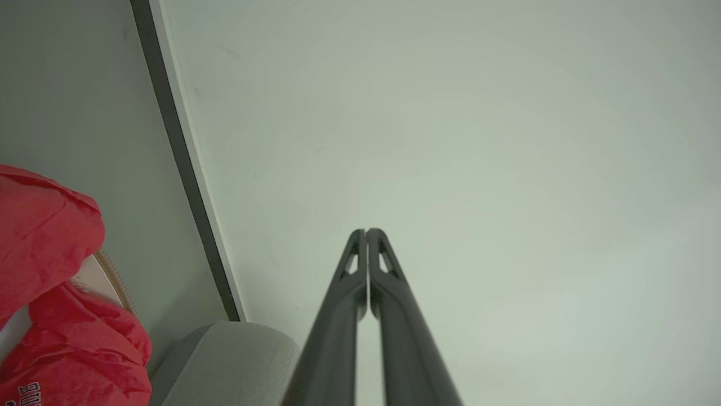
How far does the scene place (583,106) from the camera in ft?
1.891

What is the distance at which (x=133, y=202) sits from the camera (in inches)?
22.30

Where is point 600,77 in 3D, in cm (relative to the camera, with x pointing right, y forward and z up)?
(49.7, 54.6, 29.0)

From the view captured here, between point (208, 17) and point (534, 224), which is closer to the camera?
point (208, 17)

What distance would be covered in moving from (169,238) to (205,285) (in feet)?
0.715

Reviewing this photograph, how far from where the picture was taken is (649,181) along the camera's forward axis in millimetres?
640

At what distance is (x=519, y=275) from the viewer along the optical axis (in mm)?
815

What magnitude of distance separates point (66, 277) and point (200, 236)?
1.609ft

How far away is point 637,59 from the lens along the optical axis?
52.2 centimetres

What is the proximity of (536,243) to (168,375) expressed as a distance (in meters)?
0.964

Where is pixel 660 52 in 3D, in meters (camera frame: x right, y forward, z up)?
(0.607, 0.512, 0.334)

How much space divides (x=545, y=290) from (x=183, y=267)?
1.061 meters

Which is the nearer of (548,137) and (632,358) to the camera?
(548,137)

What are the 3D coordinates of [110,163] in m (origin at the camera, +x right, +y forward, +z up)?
(-0.485, 0.507, 0.103)

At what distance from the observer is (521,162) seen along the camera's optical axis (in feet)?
2.127

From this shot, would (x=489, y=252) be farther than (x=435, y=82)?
Yes

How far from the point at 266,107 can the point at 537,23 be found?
1.905 ft

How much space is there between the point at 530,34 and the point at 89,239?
802 mm

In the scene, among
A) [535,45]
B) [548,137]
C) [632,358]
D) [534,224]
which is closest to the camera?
[535,45]

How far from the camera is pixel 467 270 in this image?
0.817 meters

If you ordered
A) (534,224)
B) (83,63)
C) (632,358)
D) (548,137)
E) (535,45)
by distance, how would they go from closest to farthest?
(83,63), (535,45), (548,137), (534,224), (632,358)

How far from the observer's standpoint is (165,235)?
0.663m

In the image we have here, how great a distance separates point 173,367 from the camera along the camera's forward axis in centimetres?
59.3
